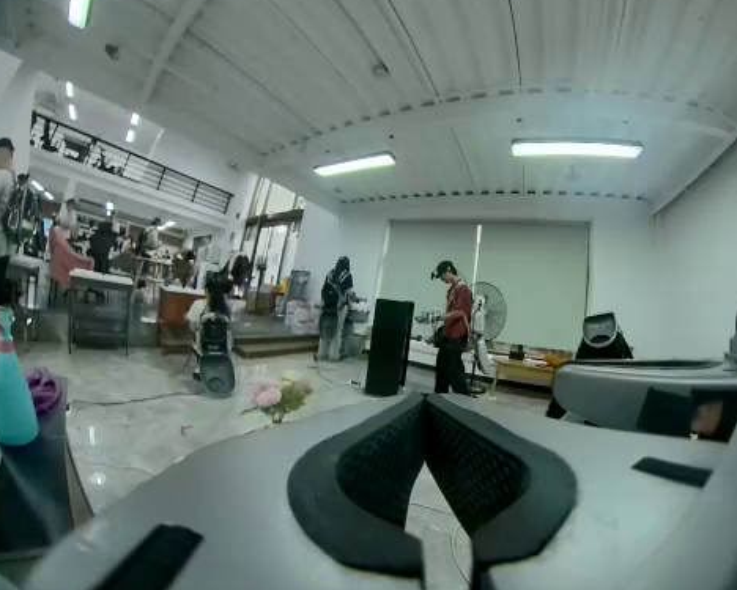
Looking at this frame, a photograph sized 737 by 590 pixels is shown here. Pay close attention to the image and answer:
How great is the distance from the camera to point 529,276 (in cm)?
306.6

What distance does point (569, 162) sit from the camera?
6.138 feet

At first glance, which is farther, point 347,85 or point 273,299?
point 273,299

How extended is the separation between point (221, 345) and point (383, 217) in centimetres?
331.3

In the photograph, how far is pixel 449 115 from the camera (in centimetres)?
170.7

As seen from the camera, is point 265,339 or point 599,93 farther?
point 265,339

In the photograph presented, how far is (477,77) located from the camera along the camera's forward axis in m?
1.298

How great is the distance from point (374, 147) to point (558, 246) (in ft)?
9.957

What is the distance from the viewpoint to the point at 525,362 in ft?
8.411

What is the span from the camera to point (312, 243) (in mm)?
5174

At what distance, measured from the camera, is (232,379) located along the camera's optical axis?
84.43 inches

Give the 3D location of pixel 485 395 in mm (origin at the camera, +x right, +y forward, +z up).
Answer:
(1386, 2581, -1273)

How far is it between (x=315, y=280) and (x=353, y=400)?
3.175 m

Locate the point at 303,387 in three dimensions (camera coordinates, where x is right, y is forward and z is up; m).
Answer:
(-0.228, 0.802, -0.314)

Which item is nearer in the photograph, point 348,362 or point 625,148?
point 625,148

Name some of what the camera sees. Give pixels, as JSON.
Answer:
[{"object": "teal spray bottle", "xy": [13, 390]}]

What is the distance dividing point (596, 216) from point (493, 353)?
2588mm

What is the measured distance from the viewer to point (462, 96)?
154.7 cm
